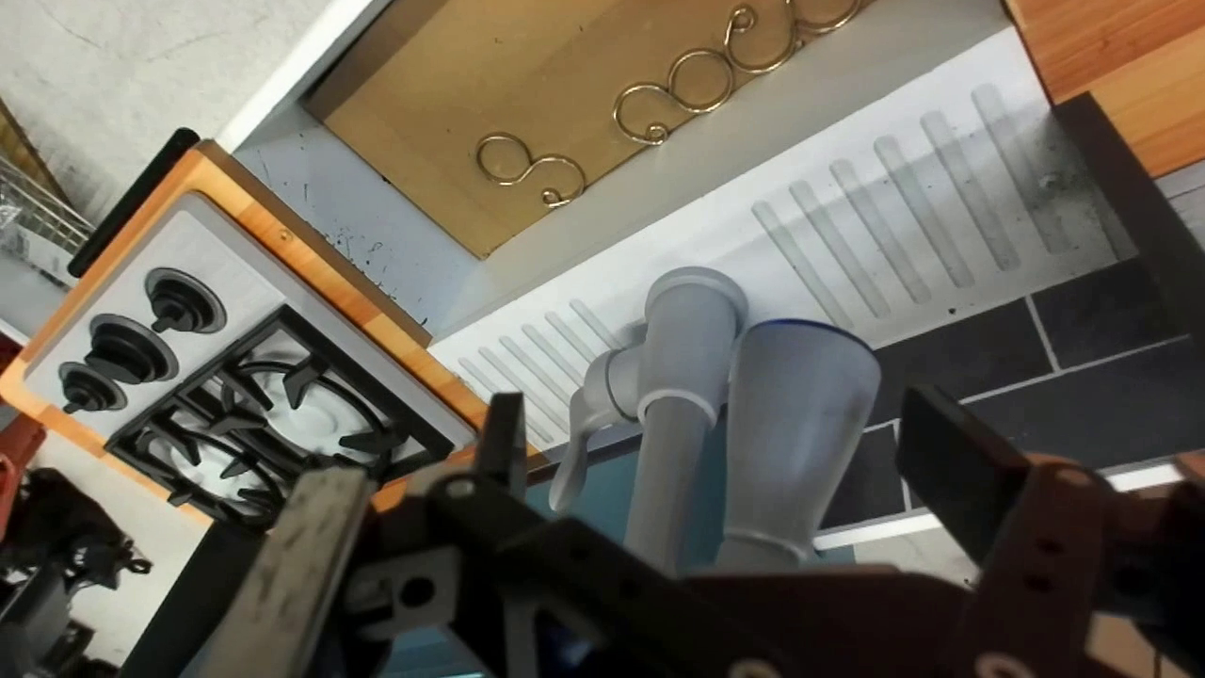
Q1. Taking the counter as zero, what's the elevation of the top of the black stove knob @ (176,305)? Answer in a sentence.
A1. Its top is 47 millimetres up.

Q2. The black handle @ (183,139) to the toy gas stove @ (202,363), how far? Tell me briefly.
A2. roughly 144 millimetres

